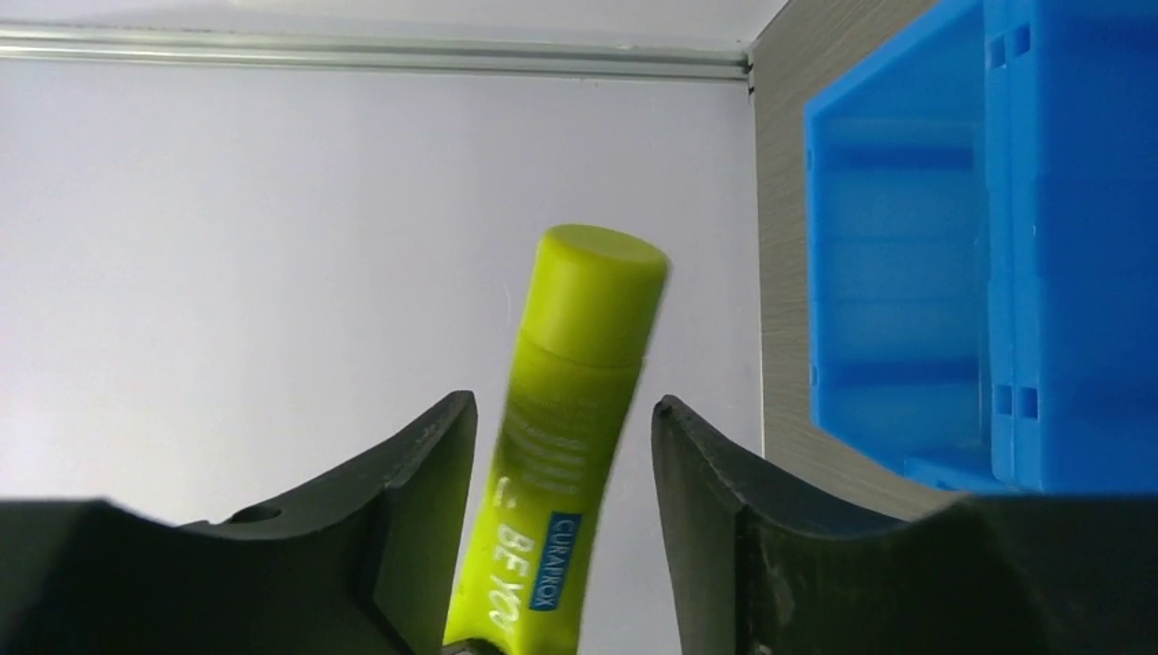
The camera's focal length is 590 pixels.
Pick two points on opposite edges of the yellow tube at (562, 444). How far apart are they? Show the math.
Physical span ≈ 2.7 cm
Edge pixels: (501, 430), (614, 456)
Span in the image = √((614 − 501)² + (456 − 430)²) = 116 px
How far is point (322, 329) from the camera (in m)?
0.72
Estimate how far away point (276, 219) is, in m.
0.72
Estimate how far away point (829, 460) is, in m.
0.56
